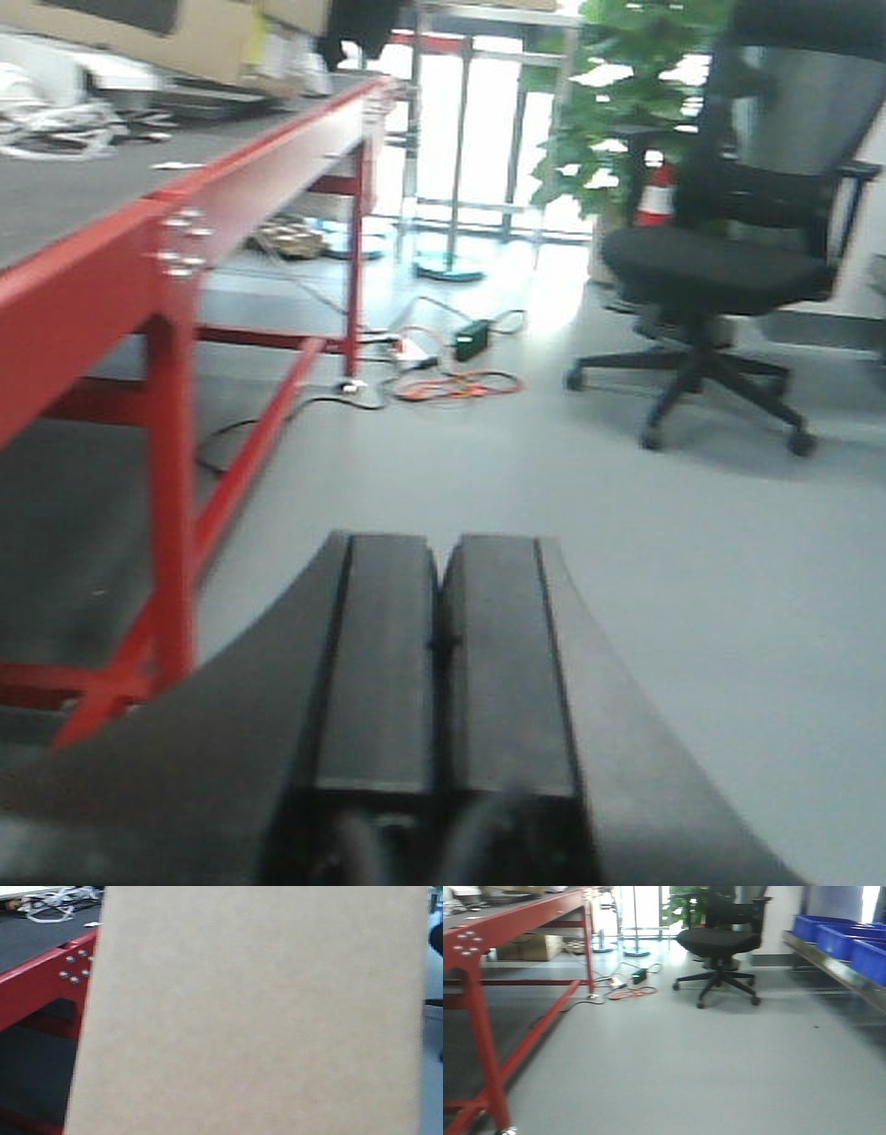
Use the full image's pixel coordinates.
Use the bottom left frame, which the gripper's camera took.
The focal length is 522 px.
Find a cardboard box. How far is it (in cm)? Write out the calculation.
Pixel: (248, 1081)
Edges: (75, 1073), (418, 1090)
Span in the image = √((418 − 75)² + (1090 − 1073)²) = 343 px
Actual span ≈ 5.1 cm
Depth = focal length × actual span / span in the image = 522 × 5.1 / 343 = 7.8 cm
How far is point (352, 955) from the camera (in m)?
0.08
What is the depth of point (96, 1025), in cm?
7.8
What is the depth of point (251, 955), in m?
0.08
